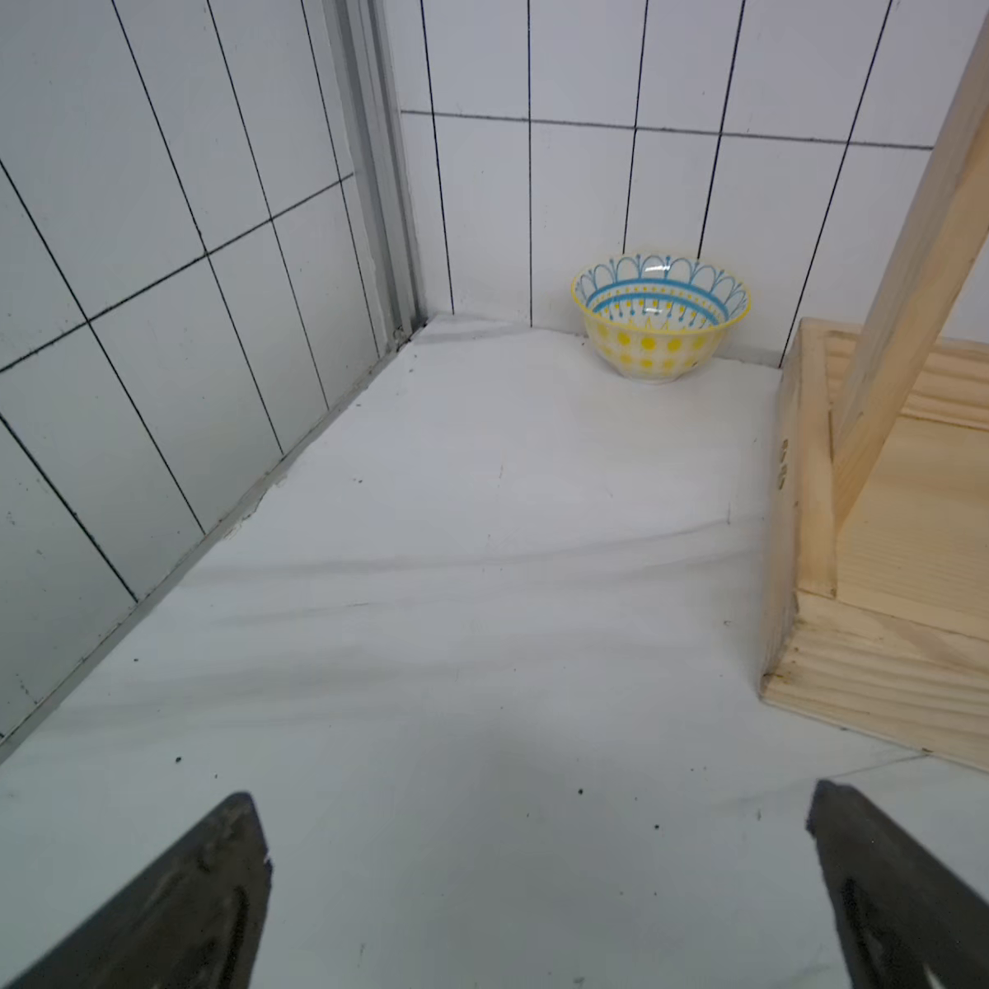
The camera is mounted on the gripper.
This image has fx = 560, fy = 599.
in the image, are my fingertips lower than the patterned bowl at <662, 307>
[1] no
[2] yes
2
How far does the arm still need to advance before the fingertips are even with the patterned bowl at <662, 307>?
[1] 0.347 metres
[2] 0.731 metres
1
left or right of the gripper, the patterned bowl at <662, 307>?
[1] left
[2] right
2
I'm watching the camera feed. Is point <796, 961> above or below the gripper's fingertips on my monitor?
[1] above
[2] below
2
